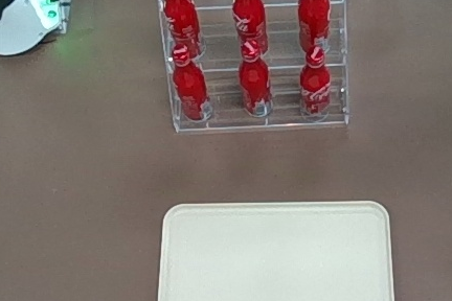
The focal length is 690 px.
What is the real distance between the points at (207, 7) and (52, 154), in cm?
40.1
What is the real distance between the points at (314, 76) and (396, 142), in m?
0.201
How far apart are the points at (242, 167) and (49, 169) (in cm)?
33.9
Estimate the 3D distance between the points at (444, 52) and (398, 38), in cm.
8.9
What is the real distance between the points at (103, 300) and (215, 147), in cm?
32.5
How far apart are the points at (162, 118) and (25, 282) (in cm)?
37.0
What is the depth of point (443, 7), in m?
1.308
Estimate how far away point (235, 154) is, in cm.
120.7
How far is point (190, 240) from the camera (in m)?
1.144
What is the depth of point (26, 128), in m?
1.247
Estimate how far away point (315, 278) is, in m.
1.110
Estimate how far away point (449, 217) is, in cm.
114.2
